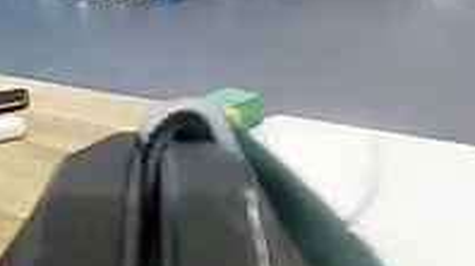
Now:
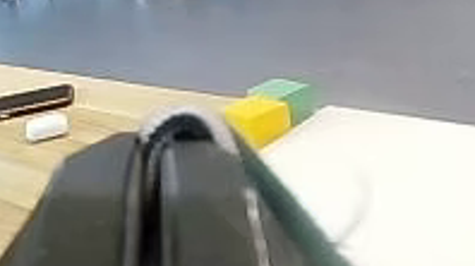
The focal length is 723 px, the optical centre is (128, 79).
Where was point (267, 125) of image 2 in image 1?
hidden
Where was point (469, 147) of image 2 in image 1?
[401, 154]
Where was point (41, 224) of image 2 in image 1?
on the gripper
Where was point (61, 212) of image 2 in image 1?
on the gripper
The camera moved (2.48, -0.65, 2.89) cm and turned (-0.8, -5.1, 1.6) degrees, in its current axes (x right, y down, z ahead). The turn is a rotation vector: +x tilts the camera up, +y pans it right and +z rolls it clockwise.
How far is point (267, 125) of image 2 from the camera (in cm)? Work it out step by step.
Match in image 1: hidden, so can't triangulate
Depth by eye ≈ 68.4 cm
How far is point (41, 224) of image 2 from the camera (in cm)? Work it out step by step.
Match in image 1: it moves with the camera, so can't triangulate
Depth by eye ≈ 7.4 cm
